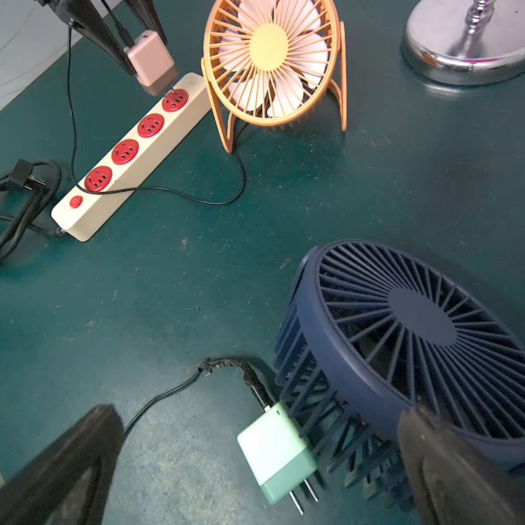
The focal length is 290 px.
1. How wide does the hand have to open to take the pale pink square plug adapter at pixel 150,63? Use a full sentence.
Edge to edge, the pale pink square plug adapter at pixel 150,63 spans 4.0cm.
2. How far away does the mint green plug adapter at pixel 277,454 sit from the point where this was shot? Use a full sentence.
Seen from the camera, the mint green plug adapter at pixel 277,454 lies at a depth of 20.4cm.
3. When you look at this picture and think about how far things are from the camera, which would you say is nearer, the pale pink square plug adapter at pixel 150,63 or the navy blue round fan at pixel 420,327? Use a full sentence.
Measured from the camera, the closer of the pale pink square plug adapter at pixel 150,63 and the navy blue round fan at pixel 420,327 is the navy blue round fan.
